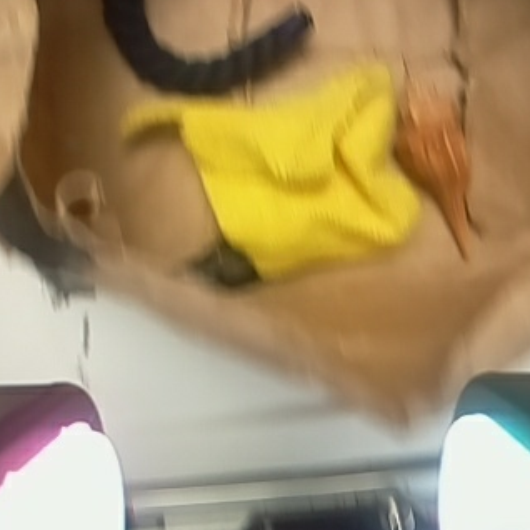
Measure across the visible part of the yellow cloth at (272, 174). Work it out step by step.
Physical span ≈ 7.0 cm
Opposite edges: (259, 106), (292, 271)
Apparent span = √((292 − 259)² + (271 − 106)²) = 168 px
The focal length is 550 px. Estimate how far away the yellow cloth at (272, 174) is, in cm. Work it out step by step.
Distance from the camera = focal length × physical span / apparent span = 550 × 7.0 / 168 = 22.9 cm
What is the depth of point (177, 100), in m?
0.256
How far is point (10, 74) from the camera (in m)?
0.142
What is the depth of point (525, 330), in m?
0.142
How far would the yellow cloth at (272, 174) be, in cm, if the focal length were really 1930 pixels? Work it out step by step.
Distance from the camera = focal length × physical span / apparent span = 1930 × 7.0 / 168 = 80.4 cm
